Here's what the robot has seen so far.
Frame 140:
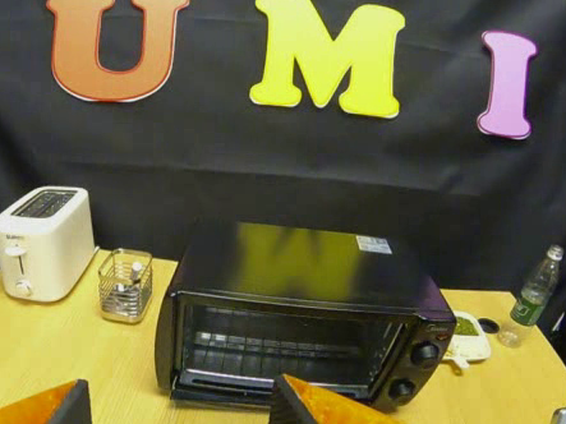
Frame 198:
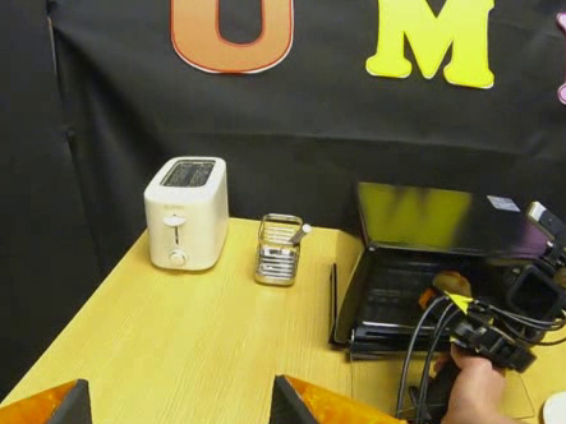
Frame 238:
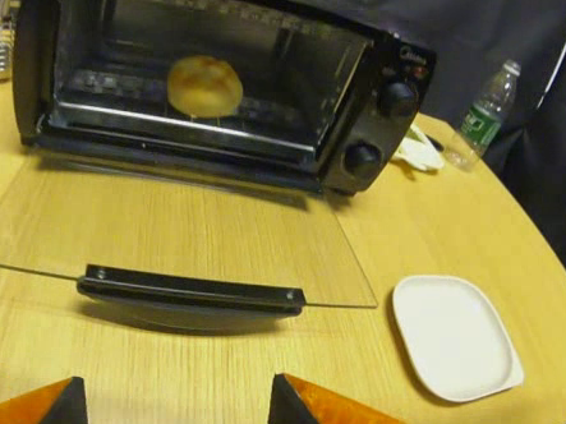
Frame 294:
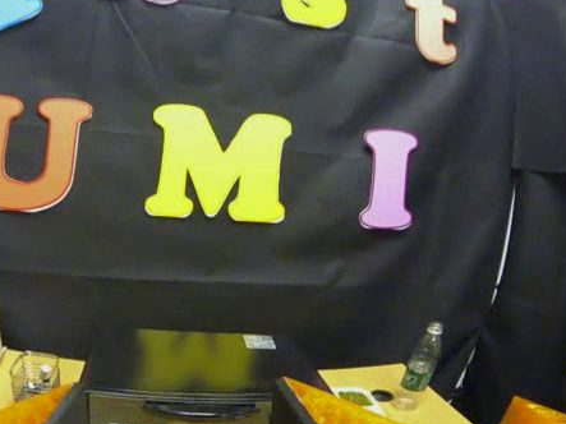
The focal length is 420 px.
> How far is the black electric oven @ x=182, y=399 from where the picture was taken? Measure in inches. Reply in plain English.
The distance between the lens and the black electric oven @ x=182, y=399 is 16.4 inches.
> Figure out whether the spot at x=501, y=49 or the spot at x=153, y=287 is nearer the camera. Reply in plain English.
Of the spot at x=153, y=287 and the spot at x=501, y=49, the one in front from the camera's view is the spot at x=153, y=287.
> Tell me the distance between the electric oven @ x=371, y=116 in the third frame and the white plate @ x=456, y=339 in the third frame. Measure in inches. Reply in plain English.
The electric oven @ x=371, y=116 in the third frame and the white plate @ x=456, y=339 in the third frame sit about 9.0 inches from each other.
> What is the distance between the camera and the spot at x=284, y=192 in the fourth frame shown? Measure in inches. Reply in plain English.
The photo places the spot at x=284, y=192 in the fourth frame shown at a depth of 38.6 inches.
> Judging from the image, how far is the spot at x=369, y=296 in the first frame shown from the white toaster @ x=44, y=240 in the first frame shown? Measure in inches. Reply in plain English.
A string stretched from the spot at x=369, y=296 in the first frame shown to the white toaster @ x=44, y=240 in the first frame shown would measure 18.5 inches.
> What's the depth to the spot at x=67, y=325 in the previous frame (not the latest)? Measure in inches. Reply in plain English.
Measured from the camera, the spot at x=67, y=325 in the previous frame (not the latest) is 8.2 inches away.
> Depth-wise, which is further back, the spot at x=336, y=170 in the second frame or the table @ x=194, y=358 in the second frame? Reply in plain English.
Measured from the camera, the farther of the spot at x=336, y=170 in the second frame and the table @ x=194, y=358 in the second frame is the spot at x=336, y=170 in the second frame.
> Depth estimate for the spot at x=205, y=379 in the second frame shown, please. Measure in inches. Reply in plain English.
From the lens, the spot at x=205, y=379 in the second frame shown is about 18.3 inches away.
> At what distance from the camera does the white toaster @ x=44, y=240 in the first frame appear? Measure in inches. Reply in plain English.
The camera is separated from the white toaster @ x=44, y=240 in the first frame by 21.1 inches.
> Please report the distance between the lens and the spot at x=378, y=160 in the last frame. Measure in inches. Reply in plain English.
The estimated depth of the spot at x=378, y=160 in the last frame from the camera is 40.9 inches.
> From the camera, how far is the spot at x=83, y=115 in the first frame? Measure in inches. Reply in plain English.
The scene depth at the spot at x=83, y=115 in the first frame is 30.3 inches.
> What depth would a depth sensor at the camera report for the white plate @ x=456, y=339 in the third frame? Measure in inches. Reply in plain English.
Along the camera's viewing axis, the white plate @ x=456, y=339 in the third frame is 12.5 inches out.
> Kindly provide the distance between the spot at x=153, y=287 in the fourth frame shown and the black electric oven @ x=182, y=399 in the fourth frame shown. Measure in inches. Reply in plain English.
From the spot at x=153, y=287 in the fourth frame shown to the black electric oven @ x=182, y=399 in the fourth frame shown it is 19.9 inches.
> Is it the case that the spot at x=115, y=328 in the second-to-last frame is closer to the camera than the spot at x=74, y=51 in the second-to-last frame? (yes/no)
yes
